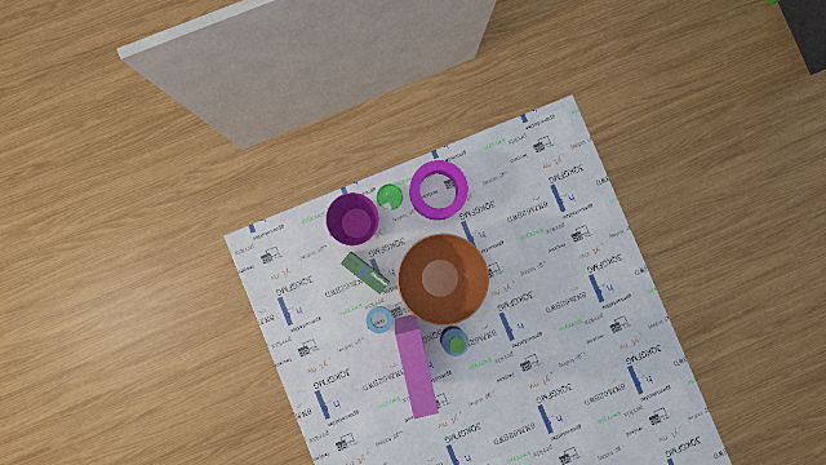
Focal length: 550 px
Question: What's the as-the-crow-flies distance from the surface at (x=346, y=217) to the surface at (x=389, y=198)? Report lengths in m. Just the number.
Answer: 0.095

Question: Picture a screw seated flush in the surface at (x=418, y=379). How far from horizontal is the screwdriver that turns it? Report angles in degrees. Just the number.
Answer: 90

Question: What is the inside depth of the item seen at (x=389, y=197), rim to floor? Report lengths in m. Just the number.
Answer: 0.007

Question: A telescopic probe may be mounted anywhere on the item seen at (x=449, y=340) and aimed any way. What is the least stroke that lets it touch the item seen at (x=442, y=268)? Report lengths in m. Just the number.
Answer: 0.010

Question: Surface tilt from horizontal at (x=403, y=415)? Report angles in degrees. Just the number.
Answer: 0

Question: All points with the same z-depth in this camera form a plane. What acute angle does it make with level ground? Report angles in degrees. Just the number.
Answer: 4

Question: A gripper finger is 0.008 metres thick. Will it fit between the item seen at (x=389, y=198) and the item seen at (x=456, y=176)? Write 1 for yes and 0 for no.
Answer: 1

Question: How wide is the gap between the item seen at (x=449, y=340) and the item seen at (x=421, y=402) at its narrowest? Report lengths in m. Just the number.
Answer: 0.038

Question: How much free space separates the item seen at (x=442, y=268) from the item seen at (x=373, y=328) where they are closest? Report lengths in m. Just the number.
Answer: 0.051

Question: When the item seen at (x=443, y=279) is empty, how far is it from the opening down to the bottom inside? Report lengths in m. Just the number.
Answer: 0.073

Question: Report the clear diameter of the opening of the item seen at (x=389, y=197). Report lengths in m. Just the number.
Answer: 0.051

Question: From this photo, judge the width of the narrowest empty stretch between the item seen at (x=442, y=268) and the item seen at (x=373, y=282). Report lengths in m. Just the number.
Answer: 0.016

